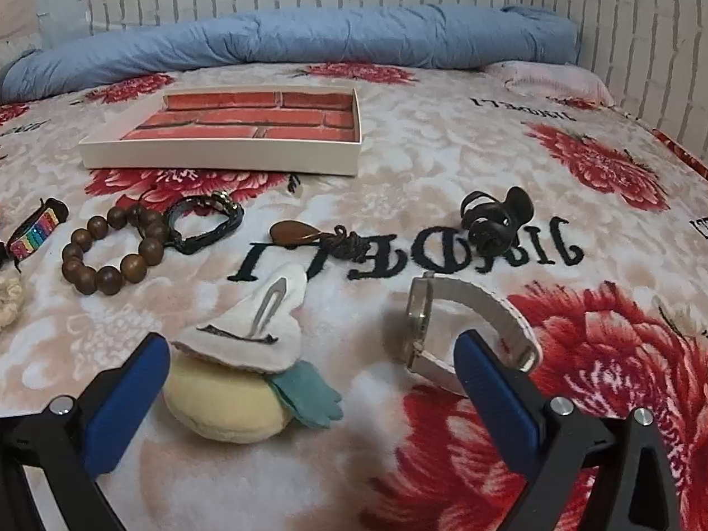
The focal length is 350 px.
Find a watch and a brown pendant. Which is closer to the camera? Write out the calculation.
Watch: pixel (521, 349), depth ≈ 14.2 cm
Brown pendant: pixel (288, 231), depth ≈ 25.4 cm
Comparison: 14.2 < 25.4
Closer: watch
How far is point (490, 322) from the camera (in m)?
0.167
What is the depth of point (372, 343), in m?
0.176
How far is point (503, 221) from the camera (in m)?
0.221
